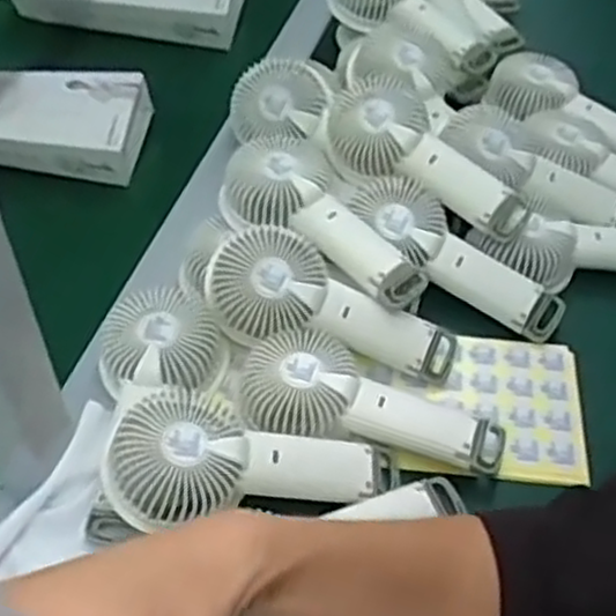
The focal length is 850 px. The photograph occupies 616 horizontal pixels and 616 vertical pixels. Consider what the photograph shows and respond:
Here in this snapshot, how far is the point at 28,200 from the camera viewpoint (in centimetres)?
75.3

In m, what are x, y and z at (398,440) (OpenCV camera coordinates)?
(0.059, 0.087, 0.556)

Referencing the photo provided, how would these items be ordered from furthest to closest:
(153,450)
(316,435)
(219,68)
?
(219,68)
(316,435)
(153,450)

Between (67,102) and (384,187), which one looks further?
(67,102)

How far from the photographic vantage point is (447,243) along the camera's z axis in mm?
635

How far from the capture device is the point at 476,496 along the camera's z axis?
565mm

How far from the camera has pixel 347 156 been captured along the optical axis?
67.1 centimetres

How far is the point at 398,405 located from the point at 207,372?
5.36 inches

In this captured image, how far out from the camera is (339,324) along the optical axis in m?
0.591

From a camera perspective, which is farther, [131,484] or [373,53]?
[373,53]

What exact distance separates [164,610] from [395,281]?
0.355 meters

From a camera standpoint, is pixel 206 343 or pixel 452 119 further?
pixel 452 119

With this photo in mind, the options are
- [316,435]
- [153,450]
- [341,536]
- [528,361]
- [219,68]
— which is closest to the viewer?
[341,536]

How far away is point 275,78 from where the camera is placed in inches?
28.08

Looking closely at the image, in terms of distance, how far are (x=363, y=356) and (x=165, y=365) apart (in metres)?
0.138

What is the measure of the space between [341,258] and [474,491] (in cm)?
18.7

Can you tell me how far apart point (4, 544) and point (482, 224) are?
1.298ft

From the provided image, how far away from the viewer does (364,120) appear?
65.8 cm

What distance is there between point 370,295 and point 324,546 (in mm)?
279

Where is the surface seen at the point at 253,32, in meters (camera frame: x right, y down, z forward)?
(-0.064, -0.325, 1.008)

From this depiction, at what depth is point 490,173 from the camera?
2.157 feet

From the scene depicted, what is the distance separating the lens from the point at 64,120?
71.6cm

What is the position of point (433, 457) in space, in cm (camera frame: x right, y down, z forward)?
(8.3, 9.8, 55.7)
